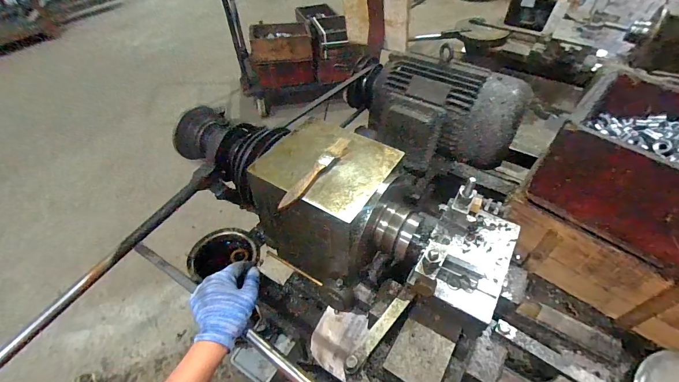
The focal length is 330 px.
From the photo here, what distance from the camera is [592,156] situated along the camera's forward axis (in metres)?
0.481

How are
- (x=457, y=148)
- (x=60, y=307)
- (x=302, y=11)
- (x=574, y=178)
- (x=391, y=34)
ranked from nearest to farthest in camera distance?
(x=60, y=307), (x=574, y=178), (x=457, y=148), (x=391, y=34), (x=302, y=11)

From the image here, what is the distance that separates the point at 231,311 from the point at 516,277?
43.1 centimetres

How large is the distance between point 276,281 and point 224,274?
216 mm

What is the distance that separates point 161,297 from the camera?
4.414 ft

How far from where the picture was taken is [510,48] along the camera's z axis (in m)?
1.179

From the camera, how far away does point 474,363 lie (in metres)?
0.427

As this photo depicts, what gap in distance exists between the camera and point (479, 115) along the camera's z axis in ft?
2.064

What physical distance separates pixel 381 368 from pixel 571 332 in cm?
29.1

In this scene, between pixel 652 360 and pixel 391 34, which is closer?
pixel 652 360

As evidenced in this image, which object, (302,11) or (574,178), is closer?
(574,178)

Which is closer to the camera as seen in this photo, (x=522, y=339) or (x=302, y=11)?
(x=522, y=339)

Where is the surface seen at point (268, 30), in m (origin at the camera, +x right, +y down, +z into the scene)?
(-0.491, -1.107, 2.258)

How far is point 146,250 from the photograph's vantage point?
1.772 ft

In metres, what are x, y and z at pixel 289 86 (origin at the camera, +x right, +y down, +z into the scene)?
(-0.343, -0.721, 2.255)

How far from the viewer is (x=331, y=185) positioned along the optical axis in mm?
443

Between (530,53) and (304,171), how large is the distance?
1.055 meters

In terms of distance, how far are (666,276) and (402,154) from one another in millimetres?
442

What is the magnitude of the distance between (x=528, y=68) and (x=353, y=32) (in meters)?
0.622

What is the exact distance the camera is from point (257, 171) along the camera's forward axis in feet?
1.493

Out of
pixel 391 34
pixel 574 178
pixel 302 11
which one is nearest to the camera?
pixel 574 178

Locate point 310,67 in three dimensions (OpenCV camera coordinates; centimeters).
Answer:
(-19.1, -82.8, 219.2)

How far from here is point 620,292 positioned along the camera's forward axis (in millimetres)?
565
